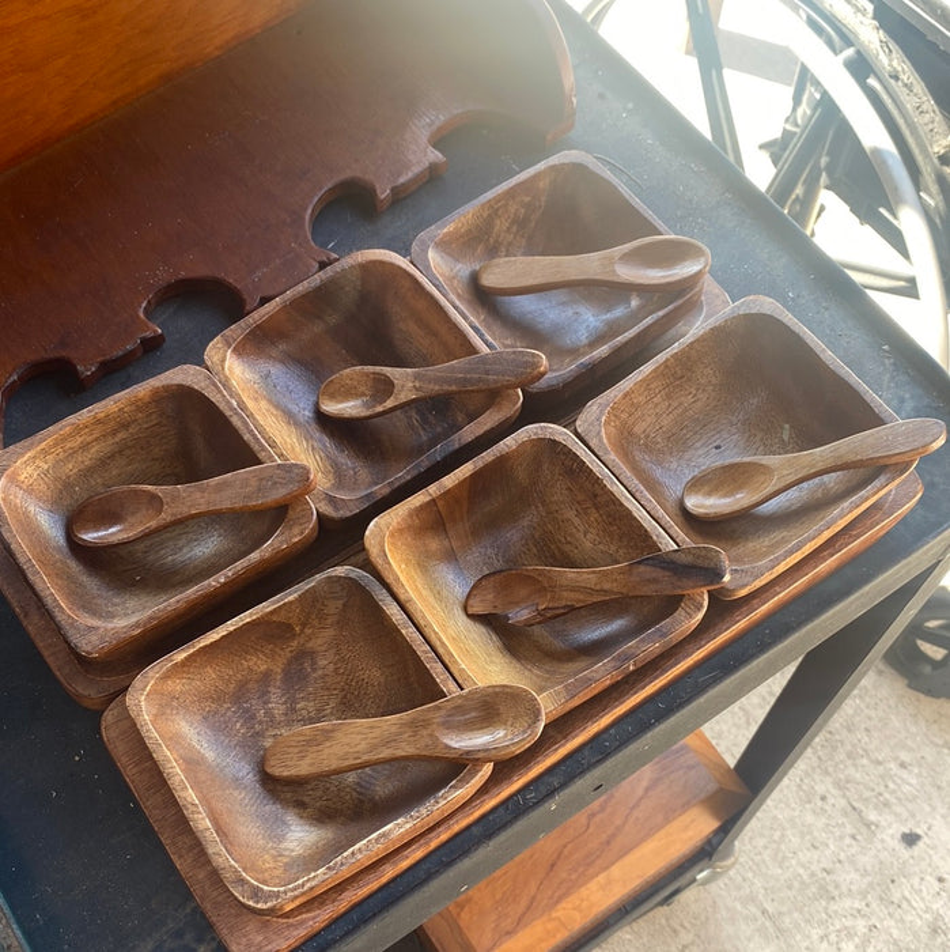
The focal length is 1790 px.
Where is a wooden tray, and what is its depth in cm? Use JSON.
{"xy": [503, 773], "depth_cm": 65.0}
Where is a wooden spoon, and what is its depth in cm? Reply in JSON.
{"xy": [413, 733], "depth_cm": 62.9}
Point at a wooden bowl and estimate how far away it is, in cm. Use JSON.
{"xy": [277, 698], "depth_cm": 67.9}
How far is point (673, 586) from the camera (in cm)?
64.9
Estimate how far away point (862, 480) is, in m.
0.691
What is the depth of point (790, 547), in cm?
67.0
